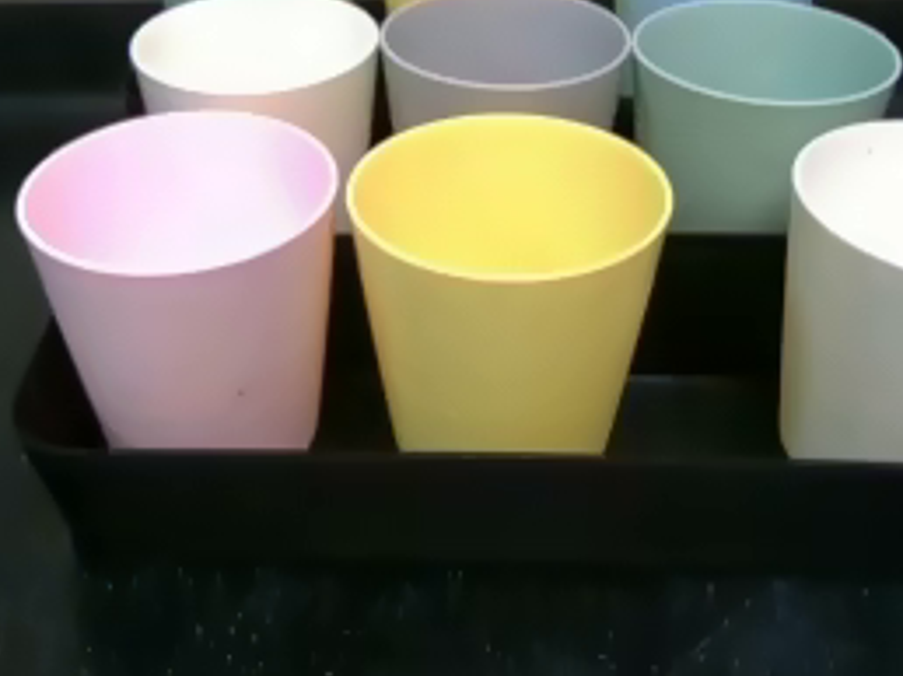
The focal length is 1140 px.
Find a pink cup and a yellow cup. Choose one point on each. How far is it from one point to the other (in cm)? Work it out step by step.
Pink cup: pixel (176, 208), depth ≈ 30.0 cm
Yellow cup: pixel (509, 204), depth ≈ 30.2 cm
Gap across the image ≈ 8.8 cm
Depth gap = 30.2 - 30.0 = 0.2 cm
Total distance = √(gap across the image² + depth gap²) = √(8.8² + 0.2²) = 8.8 cm
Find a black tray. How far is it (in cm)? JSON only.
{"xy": [694, 502], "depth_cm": 26.5}
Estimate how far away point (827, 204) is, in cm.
27.9
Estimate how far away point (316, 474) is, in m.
0.263
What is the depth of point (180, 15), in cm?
36.6
